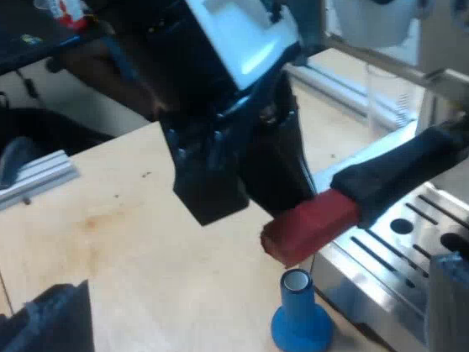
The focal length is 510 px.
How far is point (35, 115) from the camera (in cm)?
186.9
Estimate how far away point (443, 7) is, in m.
0.242
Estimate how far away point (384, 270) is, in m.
0.400
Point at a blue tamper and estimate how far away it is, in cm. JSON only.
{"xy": [302, 320], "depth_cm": 39.8}
